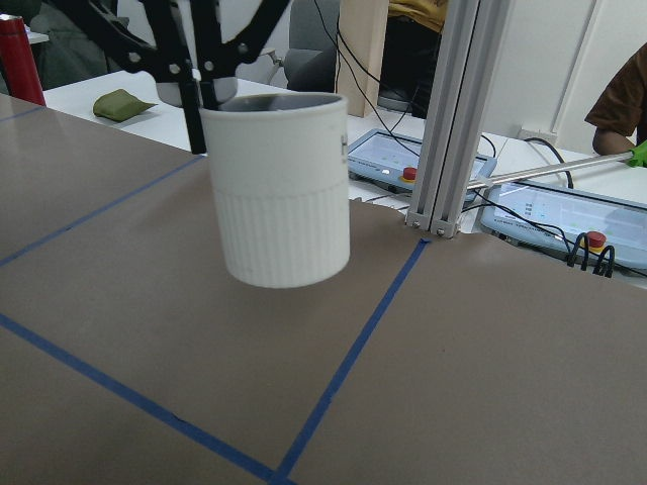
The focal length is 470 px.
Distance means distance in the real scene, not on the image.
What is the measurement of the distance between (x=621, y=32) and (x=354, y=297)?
213.4 centimetres

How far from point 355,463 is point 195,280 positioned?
0.872 ft

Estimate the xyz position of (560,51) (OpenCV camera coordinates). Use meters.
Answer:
(1.063, -0.858, 2.103)

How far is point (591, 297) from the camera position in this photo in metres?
0.53

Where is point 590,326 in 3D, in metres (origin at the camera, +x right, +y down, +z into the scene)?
(0.279, 0.090, 0.489)

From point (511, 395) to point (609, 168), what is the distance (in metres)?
0.88

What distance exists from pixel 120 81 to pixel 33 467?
1309 millimetres

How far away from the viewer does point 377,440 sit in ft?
1.21

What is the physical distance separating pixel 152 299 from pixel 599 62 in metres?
2.27

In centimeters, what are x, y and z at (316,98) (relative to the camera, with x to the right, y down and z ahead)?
(-0.5, -9.3, 30.5)

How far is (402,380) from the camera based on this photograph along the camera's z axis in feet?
1.38

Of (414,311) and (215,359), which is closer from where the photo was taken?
(215,359)

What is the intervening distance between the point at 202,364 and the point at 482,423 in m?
0.25

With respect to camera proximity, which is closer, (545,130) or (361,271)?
(361,271)

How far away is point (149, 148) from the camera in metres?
0.80

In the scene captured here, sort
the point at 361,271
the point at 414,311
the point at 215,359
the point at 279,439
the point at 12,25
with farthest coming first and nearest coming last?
the point at 12,25 > the point at 361,271 > the point at 414,311 > the point at 215,359 > the point at 279,439

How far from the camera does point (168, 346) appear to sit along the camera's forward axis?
0.44 m

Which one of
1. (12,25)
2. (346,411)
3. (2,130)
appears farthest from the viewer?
(12,25)

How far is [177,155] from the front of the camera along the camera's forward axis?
2.547ft

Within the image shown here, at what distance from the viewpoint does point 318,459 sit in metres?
0.35

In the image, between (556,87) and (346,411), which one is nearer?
(346,411)

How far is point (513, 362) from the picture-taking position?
17.50 inches

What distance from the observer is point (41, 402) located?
0.38m
